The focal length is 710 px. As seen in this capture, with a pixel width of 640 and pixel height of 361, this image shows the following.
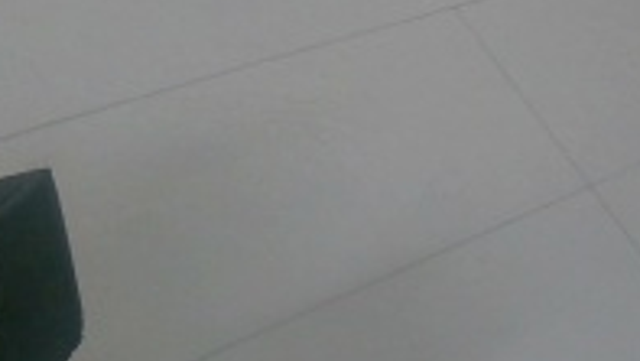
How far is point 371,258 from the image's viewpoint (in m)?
0.22

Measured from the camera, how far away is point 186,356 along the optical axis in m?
0.20

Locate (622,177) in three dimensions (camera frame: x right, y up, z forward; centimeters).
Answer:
(10.9, 0.1, 24.7)

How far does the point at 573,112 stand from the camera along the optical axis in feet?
0.86

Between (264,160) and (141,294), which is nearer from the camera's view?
(141,294)

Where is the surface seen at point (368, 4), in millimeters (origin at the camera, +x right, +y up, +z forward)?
(20, 67, 282)

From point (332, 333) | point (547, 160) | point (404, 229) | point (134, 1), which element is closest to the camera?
point (332, 333)

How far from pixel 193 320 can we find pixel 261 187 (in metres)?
0.05

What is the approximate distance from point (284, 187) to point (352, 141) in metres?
0.03

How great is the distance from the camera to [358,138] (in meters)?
0.24

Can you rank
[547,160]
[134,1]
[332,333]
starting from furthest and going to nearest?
[134,1] → [547,160] → [332,333]

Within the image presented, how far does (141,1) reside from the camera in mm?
270

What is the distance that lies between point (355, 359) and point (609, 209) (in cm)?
10.7

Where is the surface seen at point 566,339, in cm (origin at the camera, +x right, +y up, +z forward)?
(7.7, -4.9, 21.0)

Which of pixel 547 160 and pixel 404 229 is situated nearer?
pixel 404 229

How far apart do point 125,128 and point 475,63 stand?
12.9cm

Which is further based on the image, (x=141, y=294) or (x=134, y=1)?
(x=134, y=1)

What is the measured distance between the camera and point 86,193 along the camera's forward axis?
8.79 inches

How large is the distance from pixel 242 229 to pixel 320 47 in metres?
0.08

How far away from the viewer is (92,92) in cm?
24.5

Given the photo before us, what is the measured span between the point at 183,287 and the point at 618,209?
14.9cm

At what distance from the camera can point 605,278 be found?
223 mm

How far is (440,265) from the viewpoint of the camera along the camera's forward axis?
8.67 inches
